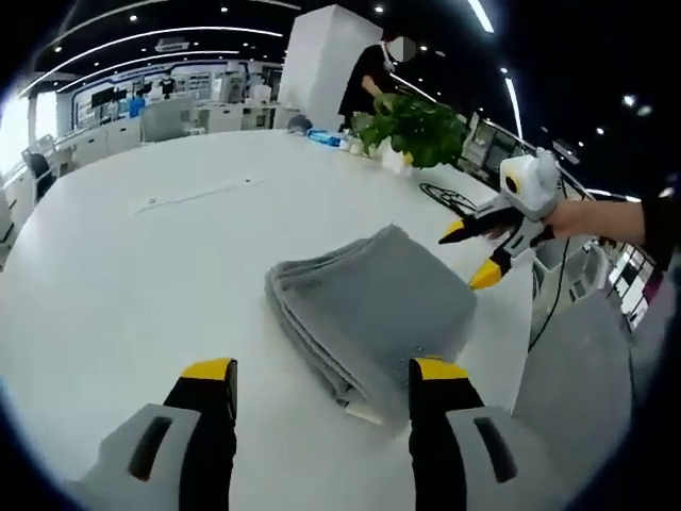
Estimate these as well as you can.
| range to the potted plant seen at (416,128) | 574 mm. |
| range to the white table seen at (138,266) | 202 mm. |
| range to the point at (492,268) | 218 mm. |
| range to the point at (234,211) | 332 mm. |
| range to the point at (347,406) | 156 mm. |
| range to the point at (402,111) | 577 mm. |
